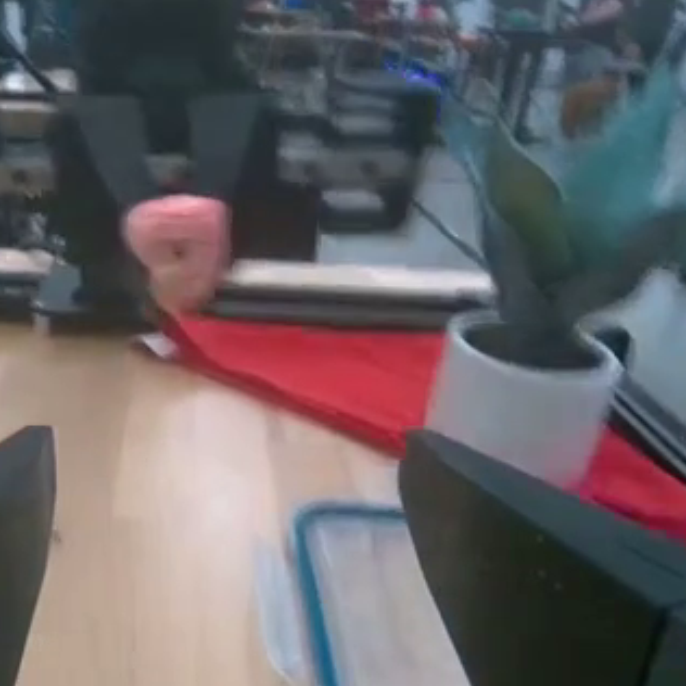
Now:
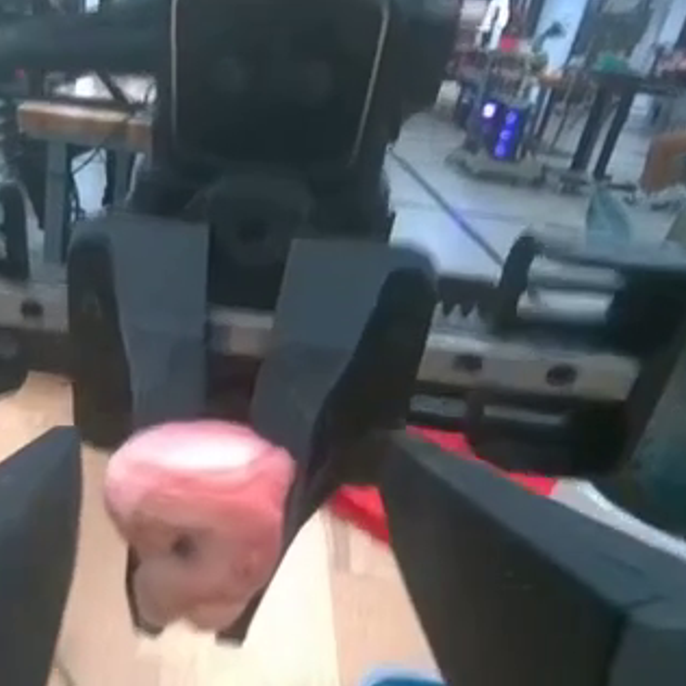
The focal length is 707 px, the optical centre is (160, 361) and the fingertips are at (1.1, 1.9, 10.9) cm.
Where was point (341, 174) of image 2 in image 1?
[218, 53]
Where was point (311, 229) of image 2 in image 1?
[205, 93]
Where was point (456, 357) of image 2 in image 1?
[301, 165]
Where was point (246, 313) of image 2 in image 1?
[172, 155]
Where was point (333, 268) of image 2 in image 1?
[222, 112]
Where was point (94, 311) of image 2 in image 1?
[73, 167]
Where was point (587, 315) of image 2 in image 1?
[380, 129]
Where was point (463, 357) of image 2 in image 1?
[305, 164]
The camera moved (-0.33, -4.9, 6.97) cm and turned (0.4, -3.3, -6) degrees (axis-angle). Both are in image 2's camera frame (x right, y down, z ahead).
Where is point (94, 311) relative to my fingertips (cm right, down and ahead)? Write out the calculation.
In image 1: (73, 167)
Lens distortion: small
Without the rotation = (73, 167) rotated by (-0.4, 3.3, 6) degrees = (134, 167)
Parallax in y = 167 - 311 = -144 px
Pixels from centre = 167 - 361 = -194 px
Depth = (focal length * move down - pixels from centre * move ahead) / parallax = (707 * (-4.9) - (-194) * 6.97) / (-144) = (-3464.3 - (-1352.18)) / (-144) = -2112.12 / (-144) = 14.7 cm
Right of the camera = (x - centre x) * depth / focal length = (94 - 160) * 14.7 / 707 = -1.4 cm
Down from the camera = (y - centre y) * depth / focal length = (311 - 361) * 14.7 / 707 = -1.0 cm
From the fingertips = (right, down, depth) - fingertips = (-1.4, -1.0, 14.7) - (1.1, 1.9, 10.9) = (-2.5, -2.9, 3.8) cm
Between the fingers? no
